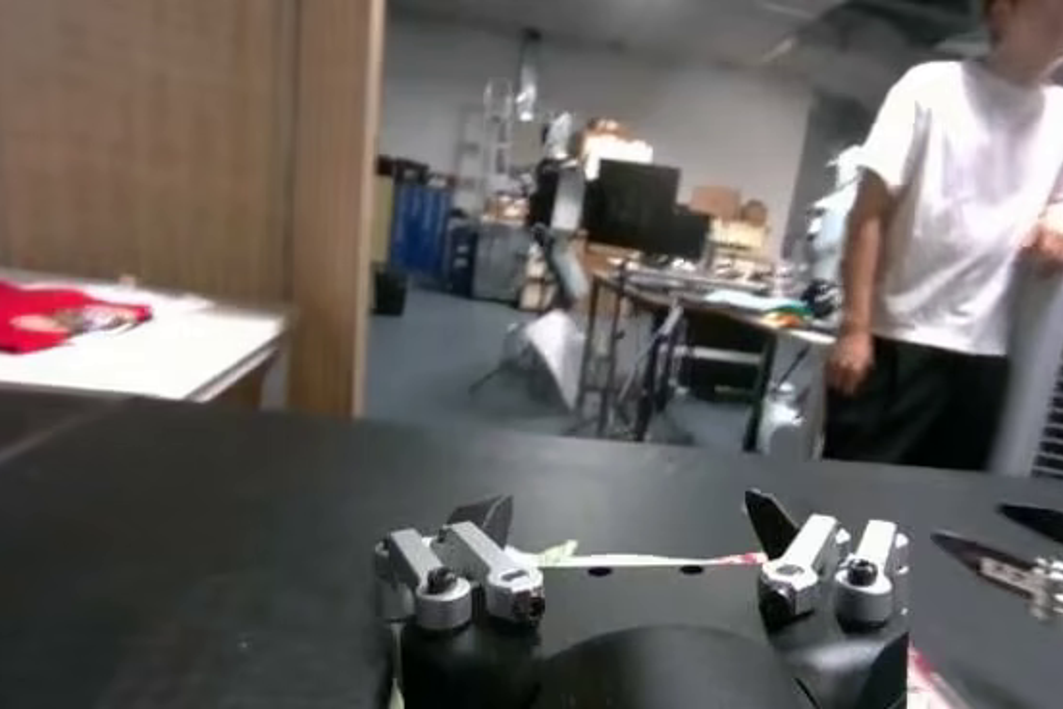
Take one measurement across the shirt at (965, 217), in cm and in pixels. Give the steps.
Real size ≈ 53.1 cm
Opposite edges: (940, 348), (993, 74)
Size in the image = √((993 − 940)² + (348 − 74)²) = 279 px
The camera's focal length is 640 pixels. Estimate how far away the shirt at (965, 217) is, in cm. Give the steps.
Depth = focal length × real size / size in the image = 640 × 53.1 / 279 = 121.8 cm
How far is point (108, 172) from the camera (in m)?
1.202
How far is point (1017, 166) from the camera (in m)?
1.237
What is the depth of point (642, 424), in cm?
249.9
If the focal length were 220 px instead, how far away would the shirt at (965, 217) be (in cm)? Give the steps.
Depth = focal length × real size / size in the image = 220 × 53.1 / 279 = 41.9 cm
